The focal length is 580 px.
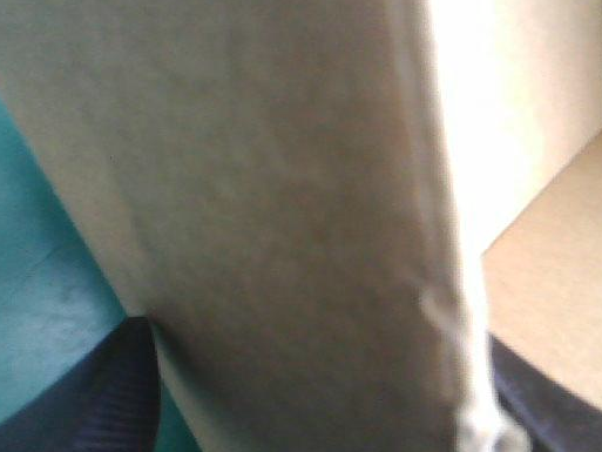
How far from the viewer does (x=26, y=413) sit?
82 millimetres

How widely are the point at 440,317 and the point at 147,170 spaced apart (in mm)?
52

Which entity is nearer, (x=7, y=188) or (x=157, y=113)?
(x=157, y=113)

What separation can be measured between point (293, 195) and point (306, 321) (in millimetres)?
22

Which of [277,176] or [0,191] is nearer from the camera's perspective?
[277,176]

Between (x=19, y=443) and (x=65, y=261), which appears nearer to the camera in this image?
(x=19, y=443)

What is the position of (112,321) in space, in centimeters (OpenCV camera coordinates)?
(-7.6, 3.8, 23.3)

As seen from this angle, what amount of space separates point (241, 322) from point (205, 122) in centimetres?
3.9

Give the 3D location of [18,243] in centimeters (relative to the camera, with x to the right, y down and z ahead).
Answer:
(-10.4, 0.6, 21.2)

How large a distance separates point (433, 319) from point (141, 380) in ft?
0.191

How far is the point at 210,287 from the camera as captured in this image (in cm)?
10.1

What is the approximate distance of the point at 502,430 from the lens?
0.079 meters

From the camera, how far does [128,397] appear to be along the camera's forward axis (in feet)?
0.325

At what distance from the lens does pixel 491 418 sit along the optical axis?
0.254 ft

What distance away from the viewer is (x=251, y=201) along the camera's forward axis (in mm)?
80

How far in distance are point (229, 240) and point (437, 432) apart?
0.130 ft

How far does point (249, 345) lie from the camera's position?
10.3cm

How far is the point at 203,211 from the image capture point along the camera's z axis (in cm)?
8.9

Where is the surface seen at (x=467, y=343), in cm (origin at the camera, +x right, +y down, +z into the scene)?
(2.1, 1.5, 7.4)

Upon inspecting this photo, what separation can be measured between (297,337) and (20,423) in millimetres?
40

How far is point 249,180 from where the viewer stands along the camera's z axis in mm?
78
